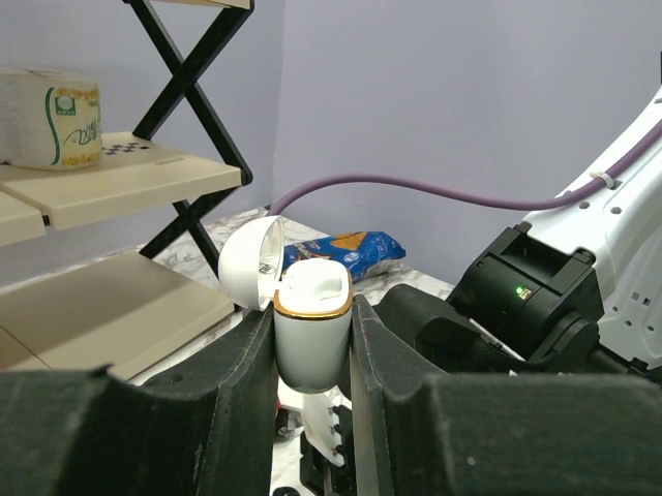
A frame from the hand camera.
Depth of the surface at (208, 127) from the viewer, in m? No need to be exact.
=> 0.55 metres or so.
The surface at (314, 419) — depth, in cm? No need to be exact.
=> About 28 centimetres from the camera.
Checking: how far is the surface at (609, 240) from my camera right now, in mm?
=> Its depth is about 252 millimetres.
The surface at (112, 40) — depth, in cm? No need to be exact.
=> Somewhere near 62 centimetres.
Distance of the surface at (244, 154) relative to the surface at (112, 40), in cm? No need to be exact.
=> Roughly 37 centimetres in a straight line.
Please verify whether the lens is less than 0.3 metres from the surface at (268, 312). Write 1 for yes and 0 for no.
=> 1
